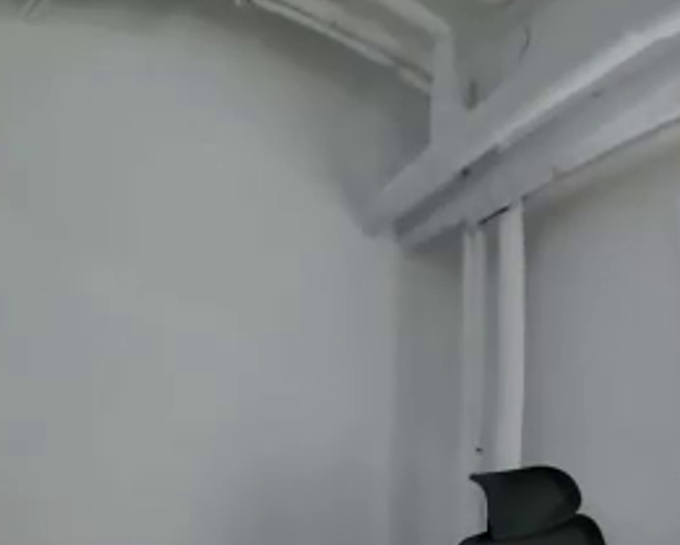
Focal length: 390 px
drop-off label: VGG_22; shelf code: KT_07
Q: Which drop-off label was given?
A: The drop-off label is VGG_22.
Q: Say the depth of the surface at <431, 316>.
A: 180 cm, roughly.
Q: Need the farther of the surface at <412, 74> and the chair at <535, 543> from the camera.
A: The surface at <412, 74>, I'd say.
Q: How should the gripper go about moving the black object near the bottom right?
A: Push it slowly by a firm part of its frame rather than pulling on the top cushion.
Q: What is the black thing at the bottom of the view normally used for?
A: Sitting on
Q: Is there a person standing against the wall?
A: No, there is nobody in view.
